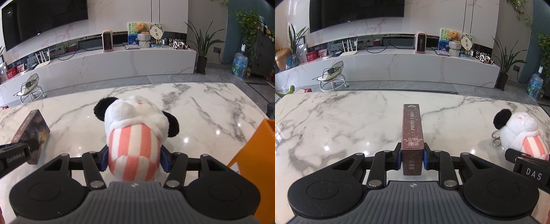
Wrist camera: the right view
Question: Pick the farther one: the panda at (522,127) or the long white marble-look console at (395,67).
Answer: the long white marble-look console

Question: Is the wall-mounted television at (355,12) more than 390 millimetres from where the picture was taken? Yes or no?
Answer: yes

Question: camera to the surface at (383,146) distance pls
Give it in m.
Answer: approx. 0.210 metres

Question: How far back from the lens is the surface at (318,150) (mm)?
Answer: approx. 185 millimetres

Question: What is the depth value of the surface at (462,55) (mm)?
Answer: approx. 1272 millimetres

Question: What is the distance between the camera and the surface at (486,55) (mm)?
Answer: approx. 1272 millimetres

